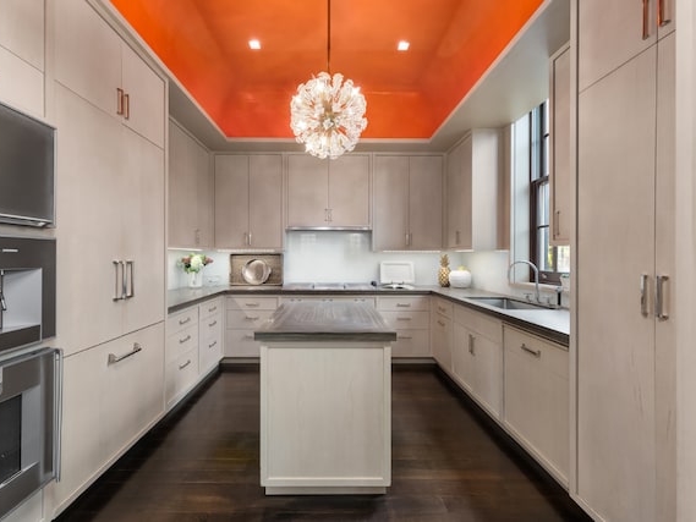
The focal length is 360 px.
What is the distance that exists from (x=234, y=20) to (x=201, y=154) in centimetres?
149

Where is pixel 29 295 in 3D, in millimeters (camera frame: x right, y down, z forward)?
(-1314, 141, 1452)

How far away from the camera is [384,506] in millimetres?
1880

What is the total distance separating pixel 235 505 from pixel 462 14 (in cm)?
384

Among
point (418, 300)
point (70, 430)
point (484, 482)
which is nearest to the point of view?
point (70, 430)

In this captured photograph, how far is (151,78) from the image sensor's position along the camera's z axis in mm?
2459

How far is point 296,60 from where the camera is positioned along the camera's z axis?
3.80 m

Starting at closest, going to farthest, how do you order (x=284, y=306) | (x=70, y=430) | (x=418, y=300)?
(x=70, y=430), (x=284, y=306), (x=418, y=300)

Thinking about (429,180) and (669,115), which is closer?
(669,115)

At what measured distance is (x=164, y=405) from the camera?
266 centimetres

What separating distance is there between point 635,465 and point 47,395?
237 centimetres

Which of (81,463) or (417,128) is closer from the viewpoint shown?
(81,463)

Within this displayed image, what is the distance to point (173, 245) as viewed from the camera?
338 cm

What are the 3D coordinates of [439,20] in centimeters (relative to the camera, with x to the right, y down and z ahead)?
(79, -211, 322)

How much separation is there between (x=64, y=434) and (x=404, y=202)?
153 inches

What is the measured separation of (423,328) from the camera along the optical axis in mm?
4238

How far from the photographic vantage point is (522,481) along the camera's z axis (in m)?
2.15

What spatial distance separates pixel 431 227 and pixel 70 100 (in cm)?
375

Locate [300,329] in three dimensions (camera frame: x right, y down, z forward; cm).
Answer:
(-25, 35, 187)

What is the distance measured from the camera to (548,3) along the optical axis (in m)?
2.00

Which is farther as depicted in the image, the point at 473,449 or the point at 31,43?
the point at 473,449

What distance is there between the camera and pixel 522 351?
7.71ft

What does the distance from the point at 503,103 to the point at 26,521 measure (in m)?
3.97
